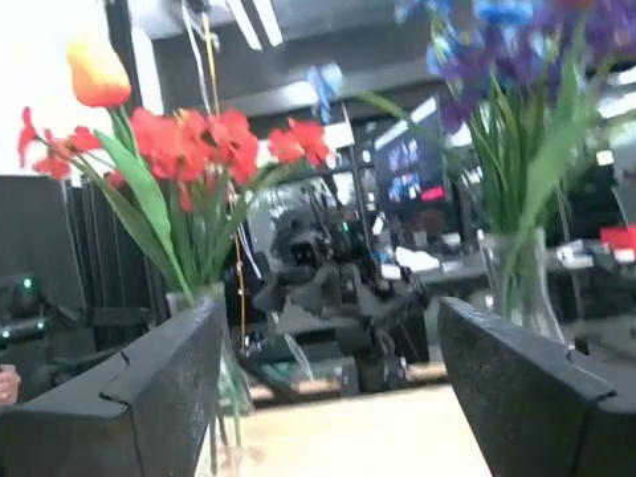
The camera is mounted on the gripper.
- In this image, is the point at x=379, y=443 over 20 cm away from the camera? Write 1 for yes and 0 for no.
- 1
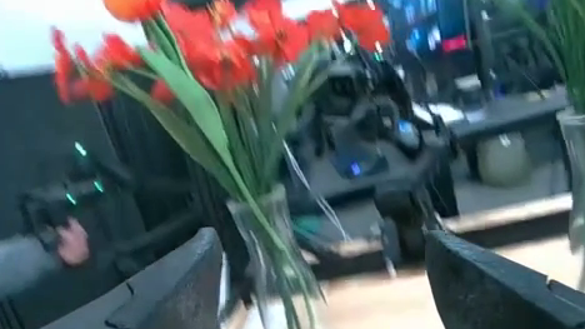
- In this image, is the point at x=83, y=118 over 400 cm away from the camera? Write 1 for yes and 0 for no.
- 0
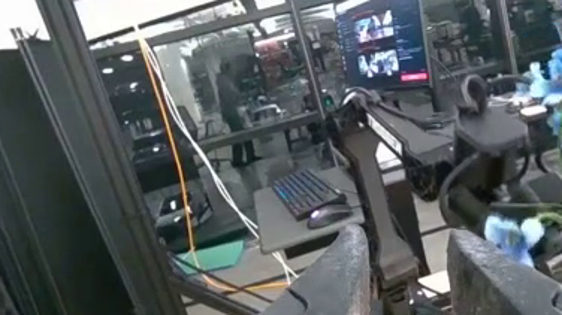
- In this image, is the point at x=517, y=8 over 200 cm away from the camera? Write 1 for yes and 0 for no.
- 1
